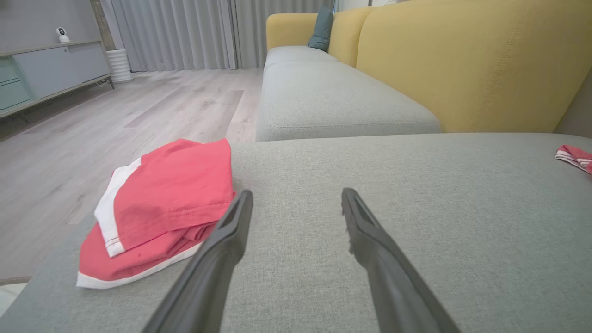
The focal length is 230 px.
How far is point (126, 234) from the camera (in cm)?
22.5
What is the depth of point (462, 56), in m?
0.641
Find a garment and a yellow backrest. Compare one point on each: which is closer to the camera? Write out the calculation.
Garment: pixel (163, 205), depth ~ 23.2 cm
Yellow backrest: pixel (486, 58), depth ~ 57.0 cm
Compare the depths: 23.2 < 57.0
Answer: garment
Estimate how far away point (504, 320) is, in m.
0.180
